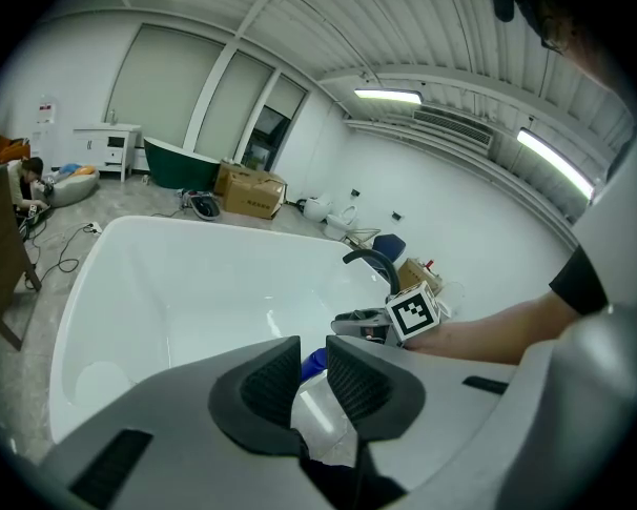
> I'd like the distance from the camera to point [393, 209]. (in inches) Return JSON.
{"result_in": 118.8}
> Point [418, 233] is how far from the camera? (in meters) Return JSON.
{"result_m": 2.688}
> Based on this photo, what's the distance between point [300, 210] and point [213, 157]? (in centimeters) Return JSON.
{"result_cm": 226.8}
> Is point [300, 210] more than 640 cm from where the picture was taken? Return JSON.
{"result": false}
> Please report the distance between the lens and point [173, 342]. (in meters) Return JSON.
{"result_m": 0.547}
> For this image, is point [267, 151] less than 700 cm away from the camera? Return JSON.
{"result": true}
